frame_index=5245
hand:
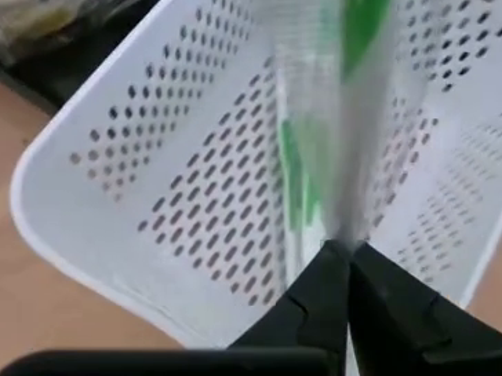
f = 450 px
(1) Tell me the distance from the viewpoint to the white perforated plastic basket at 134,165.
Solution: approximately 22.2 cm
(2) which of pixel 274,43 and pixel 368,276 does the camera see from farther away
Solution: pixel 274,43
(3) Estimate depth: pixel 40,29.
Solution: approximately 23.0 cm
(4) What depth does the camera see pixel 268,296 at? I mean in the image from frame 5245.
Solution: approximately 22.7 cm
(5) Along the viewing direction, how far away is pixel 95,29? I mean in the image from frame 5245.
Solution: approximately 24.8 cm
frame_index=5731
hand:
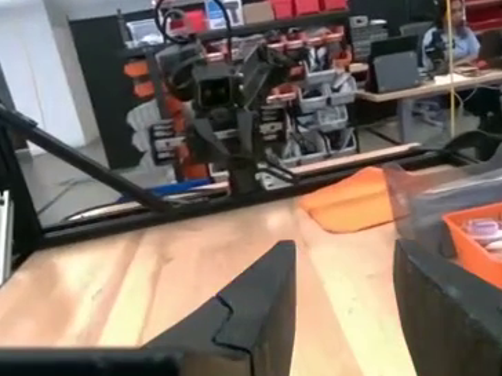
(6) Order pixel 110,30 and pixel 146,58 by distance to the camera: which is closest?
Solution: pixel 146,58
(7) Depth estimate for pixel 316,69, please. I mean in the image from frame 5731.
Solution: approximately 229.3 cm
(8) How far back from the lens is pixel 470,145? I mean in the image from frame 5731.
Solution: approximately 76.8 cm
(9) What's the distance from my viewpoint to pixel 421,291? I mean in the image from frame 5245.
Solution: approximately 7.4 cm
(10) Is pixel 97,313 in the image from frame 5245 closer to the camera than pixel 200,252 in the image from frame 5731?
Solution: yes
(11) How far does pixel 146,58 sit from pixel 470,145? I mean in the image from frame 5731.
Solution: approximately 226.9 cm
